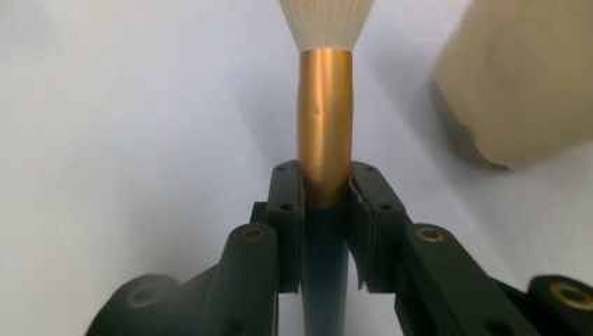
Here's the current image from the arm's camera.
In camera coordinates, the point at column 266, row 151 has a depth of 7.0 in.
In the real scene, the point at column 160, row 255 and the point at column 148, row 217 are separated by 0.9 in, point to point.
From the viewpoint of this photo, the point at column 153, row 109 is 7.5 in away.
The distance from the camera to the point at column 209, row 151 is 7.1 in.
